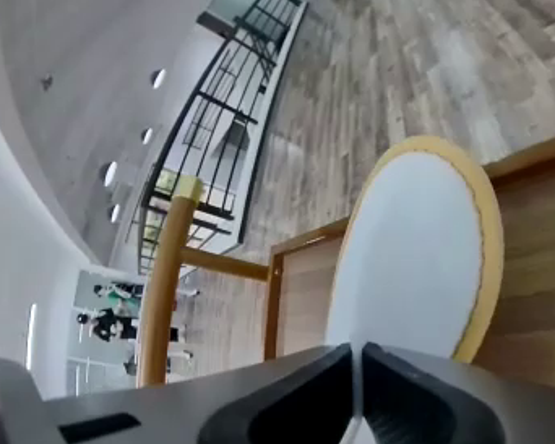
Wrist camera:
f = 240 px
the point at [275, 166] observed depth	243.0 cm.
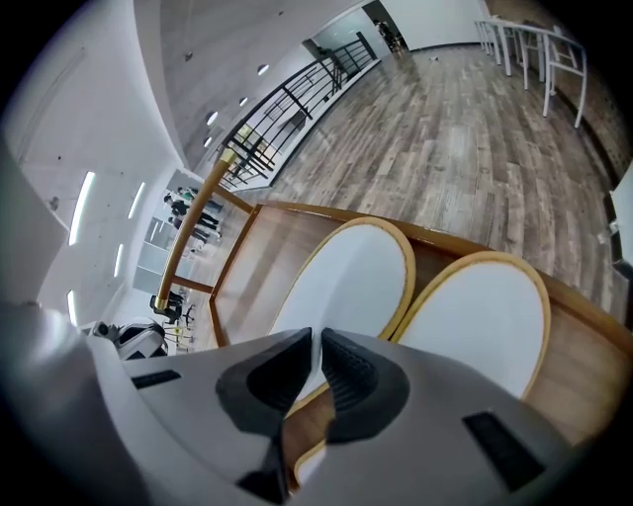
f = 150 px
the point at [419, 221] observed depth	71.8 cm.
